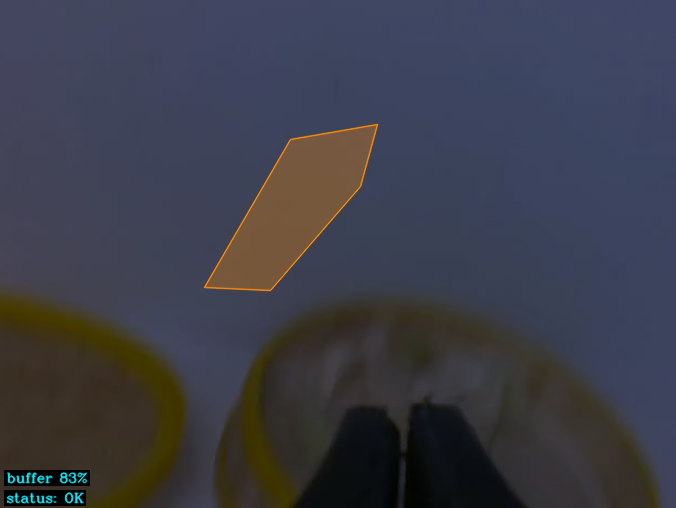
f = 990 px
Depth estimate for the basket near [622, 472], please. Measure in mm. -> Approx. 612 millimetres
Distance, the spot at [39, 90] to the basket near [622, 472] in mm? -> Approx. 414 millimetres
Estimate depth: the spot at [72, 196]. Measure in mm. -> Approx. 603 millimetres
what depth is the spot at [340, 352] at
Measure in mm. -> Approx. 623 millimetres
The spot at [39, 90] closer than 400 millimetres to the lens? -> No
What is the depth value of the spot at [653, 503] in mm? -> Approx. 581 millimetres
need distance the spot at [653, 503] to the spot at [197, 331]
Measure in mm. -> Approx. 310 millimetres
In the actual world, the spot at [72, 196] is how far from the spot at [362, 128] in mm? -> Approx. 179 millimetres
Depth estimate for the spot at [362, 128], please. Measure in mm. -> Approx. 587 millimetres
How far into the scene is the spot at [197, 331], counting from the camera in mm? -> Approx. 673 millimetres
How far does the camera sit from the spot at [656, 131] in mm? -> Approx. 605 millimetres
